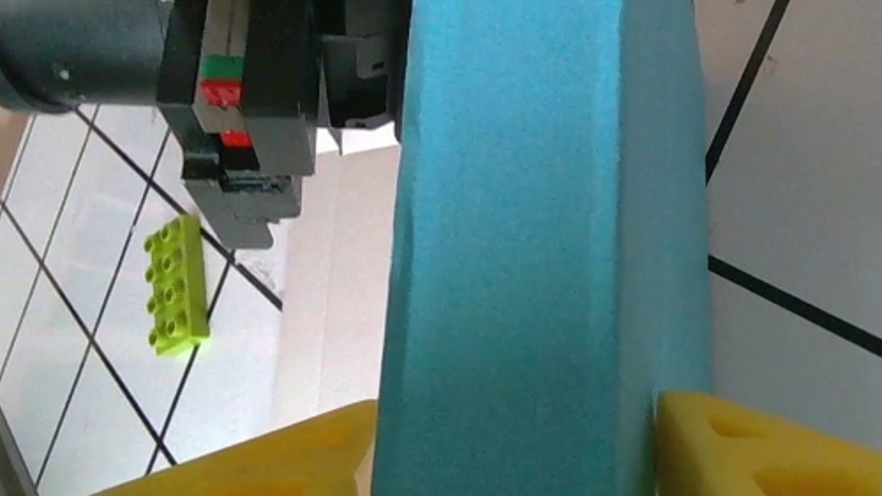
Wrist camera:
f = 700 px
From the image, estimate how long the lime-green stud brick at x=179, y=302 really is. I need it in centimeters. 6.3 centimetres
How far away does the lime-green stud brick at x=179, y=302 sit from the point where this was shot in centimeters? 33.3 centimetres
